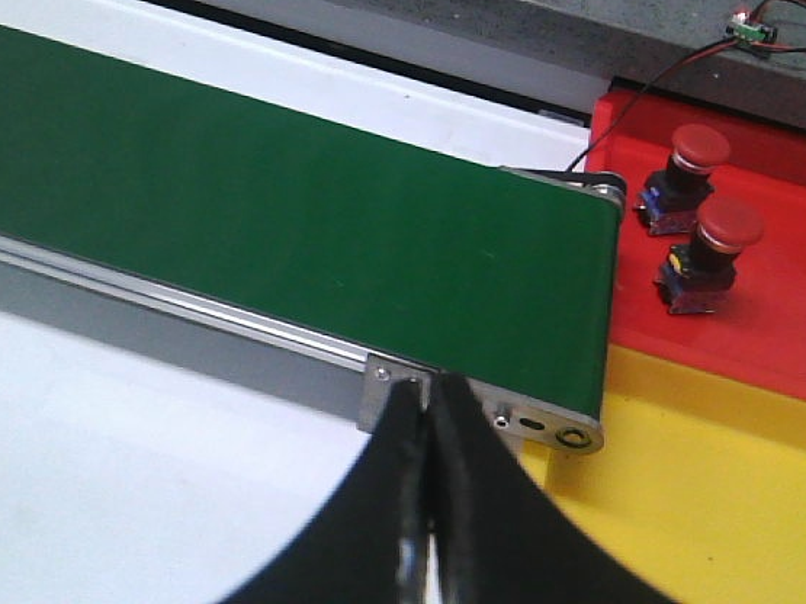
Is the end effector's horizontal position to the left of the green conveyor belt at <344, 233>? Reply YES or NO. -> NO
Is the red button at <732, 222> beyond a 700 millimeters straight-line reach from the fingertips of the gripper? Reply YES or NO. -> NO
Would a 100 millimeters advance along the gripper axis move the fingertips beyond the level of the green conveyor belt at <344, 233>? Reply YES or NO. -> NO
